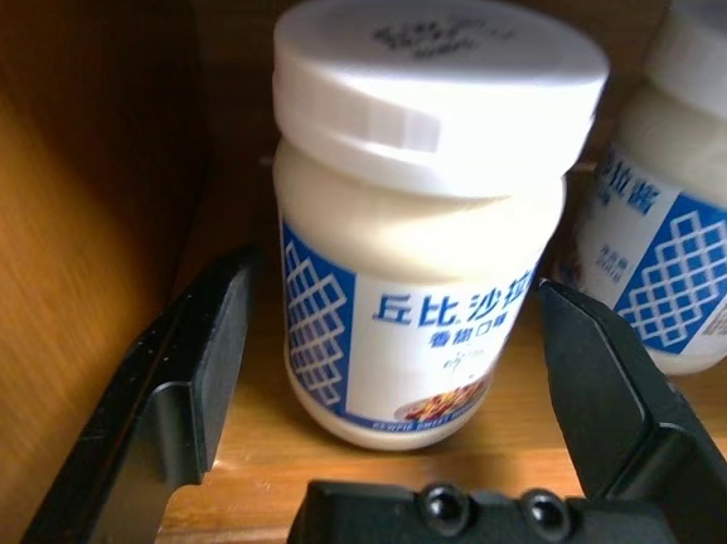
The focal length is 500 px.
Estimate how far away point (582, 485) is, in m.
0.088
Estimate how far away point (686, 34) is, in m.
0.107
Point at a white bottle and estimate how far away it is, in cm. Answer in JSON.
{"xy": [432, 110], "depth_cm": 6.5}
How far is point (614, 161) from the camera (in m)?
0.131
